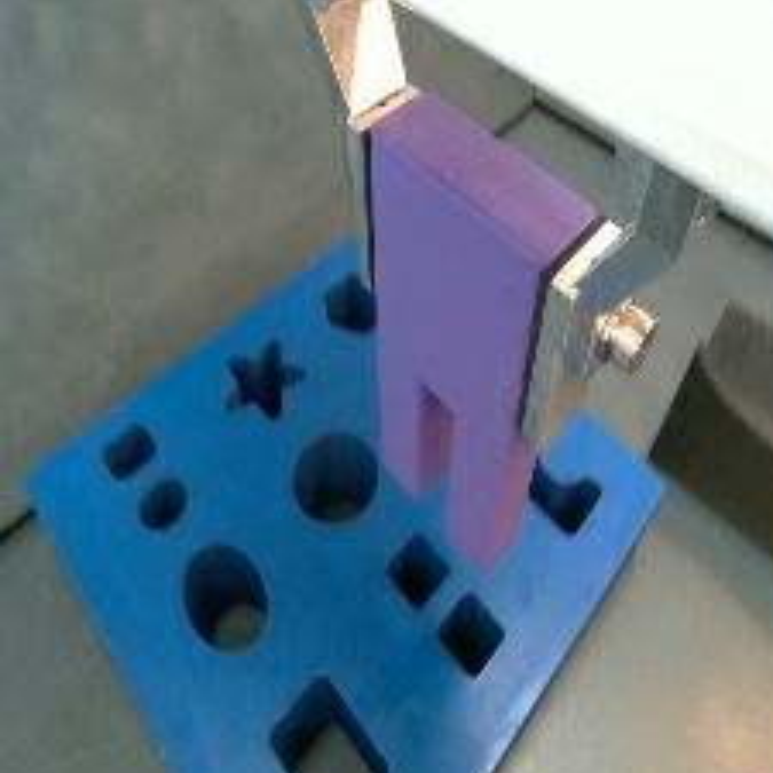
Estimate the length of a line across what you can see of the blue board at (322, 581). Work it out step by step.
Actual size: about 23.3 cm
Edge pixels: (105, 422), (521, 727)
Apparent size = sqrt((521 - 105)^2 + (727 - 422)^2) = 516 px
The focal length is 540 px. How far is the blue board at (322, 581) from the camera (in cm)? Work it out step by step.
Depth = focal length * actual size / apparent size = 540 * 23.3 / 516 = 24.4 cm
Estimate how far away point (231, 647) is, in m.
0.272
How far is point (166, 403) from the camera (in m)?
0.285
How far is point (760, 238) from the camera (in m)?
0.474
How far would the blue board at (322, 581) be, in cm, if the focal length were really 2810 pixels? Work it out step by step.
Depth = focal length * actual size / apparent size = 2810 * 23.3 / 516 = 126.9 cm
